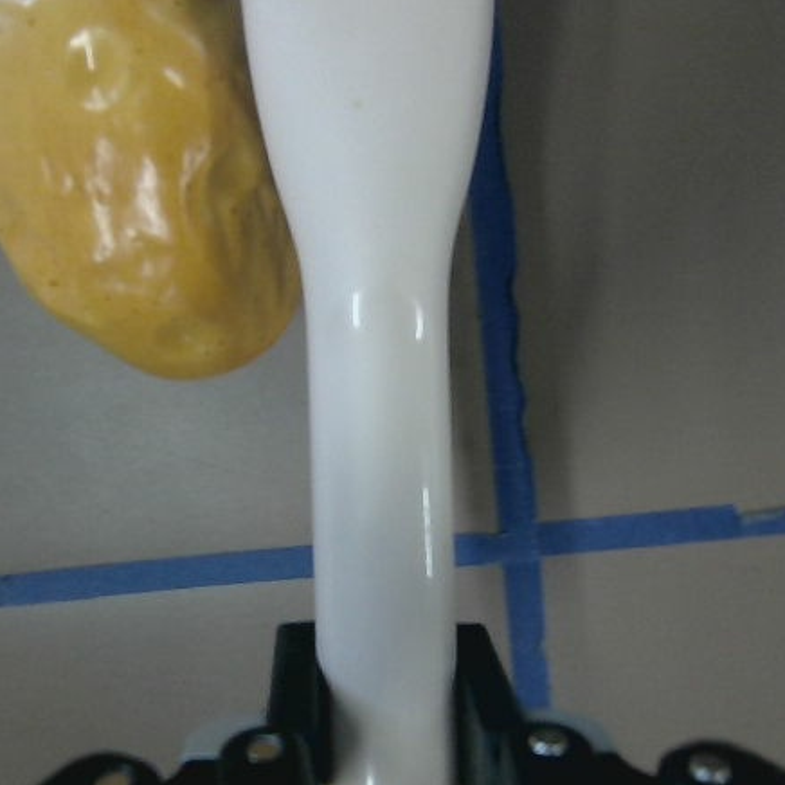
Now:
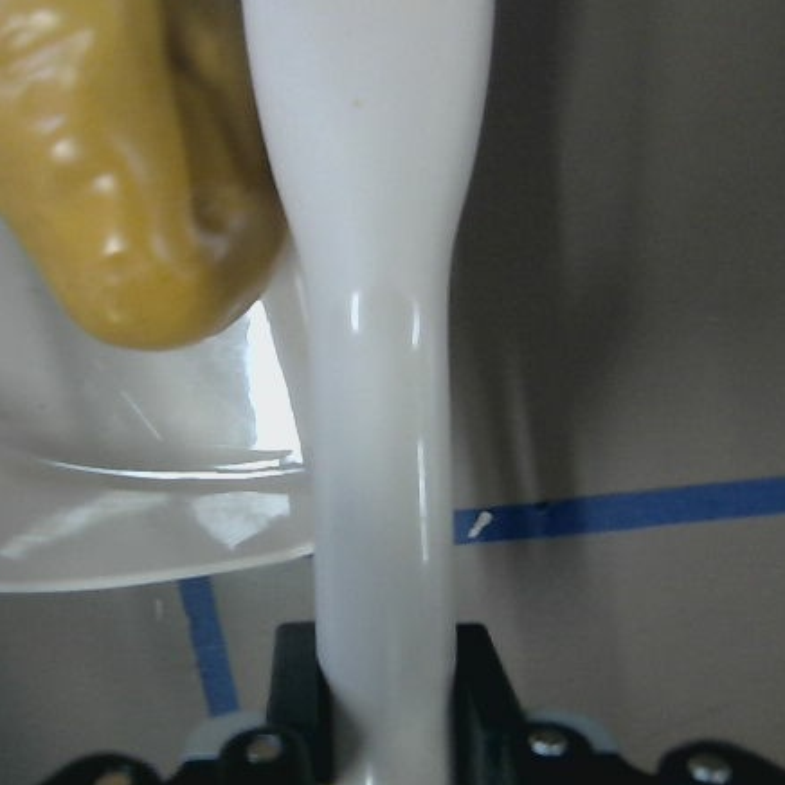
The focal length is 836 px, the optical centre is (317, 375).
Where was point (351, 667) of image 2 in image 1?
moved
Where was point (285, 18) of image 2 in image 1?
moved
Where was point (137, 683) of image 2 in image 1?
out of view
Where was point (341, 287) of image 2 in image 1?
moved
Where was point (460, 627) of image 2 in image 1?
on the gripper
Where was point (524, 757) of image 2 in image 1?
on the gripper
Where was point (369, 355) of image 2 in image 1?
moved
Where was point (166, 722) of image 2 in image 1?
out of view
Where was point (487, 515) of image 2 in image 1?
out of view
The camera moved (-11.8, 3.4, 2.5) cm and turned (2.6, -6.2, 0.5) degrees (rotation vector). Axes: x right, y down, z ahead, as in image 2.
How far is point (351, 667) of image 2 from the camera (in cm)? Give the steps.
In image 1: it moved, so can't triangulate
Depth by eye ~ 13.1 cm
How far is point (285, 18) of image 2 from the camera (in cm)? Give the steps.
In image 1: it moved, so can't triangulate
Depth by eye ~ 12.1 cm
